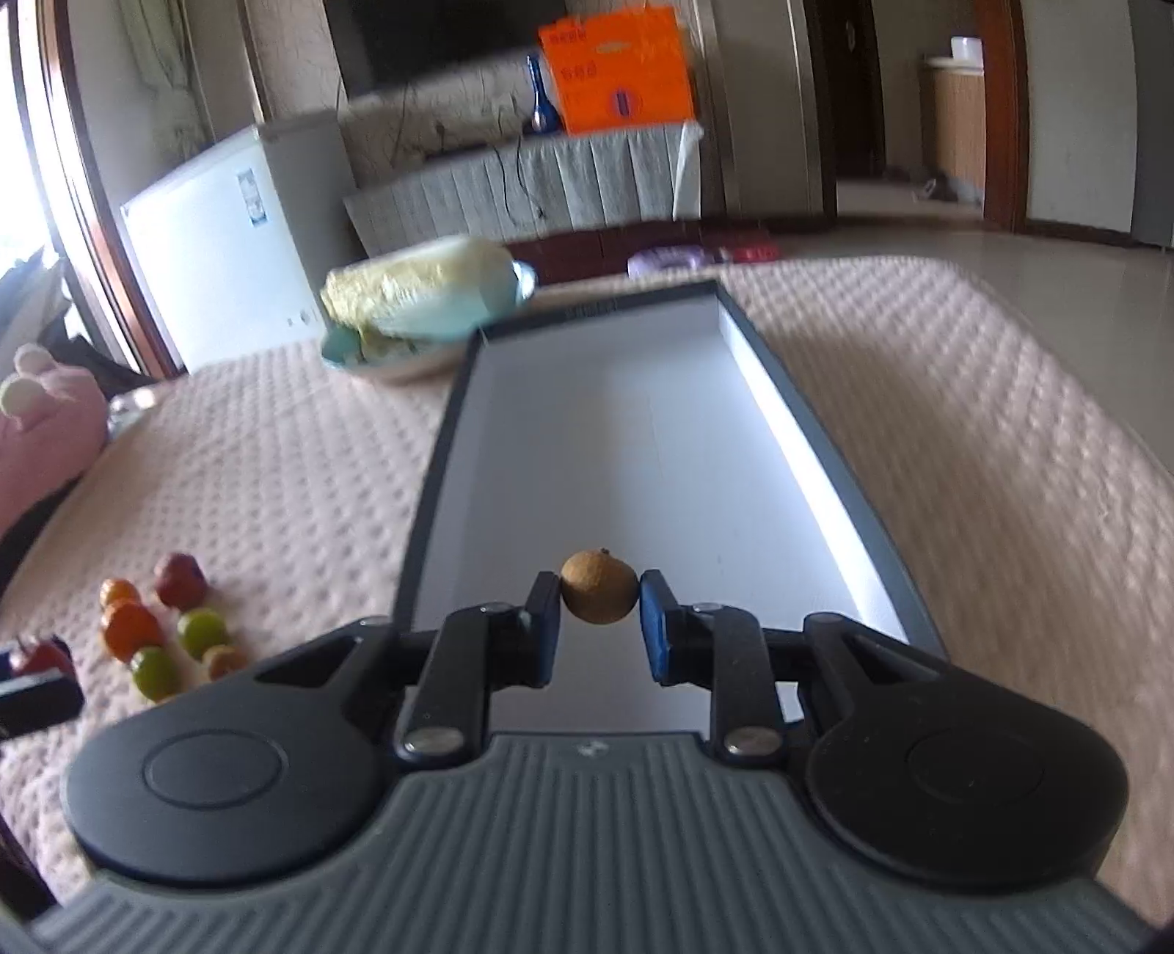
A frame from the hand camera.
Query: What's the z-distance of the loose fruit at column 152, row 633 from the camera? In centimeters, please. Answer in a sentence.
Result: The loose fruit at column 152, row 633 sits 21.8 cm from the camera.
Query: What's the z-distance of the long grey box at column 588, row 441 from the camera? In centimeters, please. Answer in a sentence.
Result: The long grey box at column 588, row 441 sits 29.9 cm from the camera.
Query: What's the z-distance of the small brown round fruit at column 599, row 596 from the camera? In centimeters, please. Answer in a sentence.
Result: The small brown round fruit at column 599, row 596 sits 12.4 cm from the camera.
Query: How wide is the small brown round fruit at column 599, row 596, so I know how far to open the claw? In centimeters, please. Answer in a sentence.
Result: The real-world width of the small brown round fruit at column 599, row 596 is close to 1.8 cm.
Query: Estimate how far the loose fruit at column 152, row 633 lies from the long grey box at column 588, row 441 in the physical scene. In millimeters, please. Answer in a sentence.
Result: Taking depth into account, the long grey box at column 588, row 441 and the loose fruit at column 152, row 633 are 281 mm apart.
